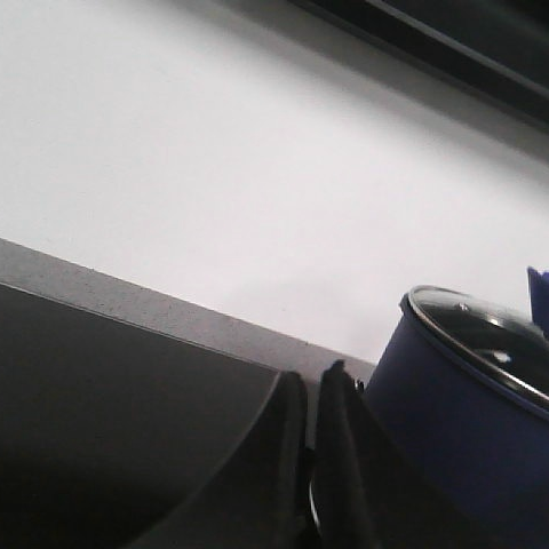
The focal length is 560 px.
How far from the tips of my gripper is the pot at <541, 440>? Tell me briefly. 18.6 cm away.
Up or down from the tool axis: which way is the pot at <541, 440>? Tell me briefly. You'd move down.
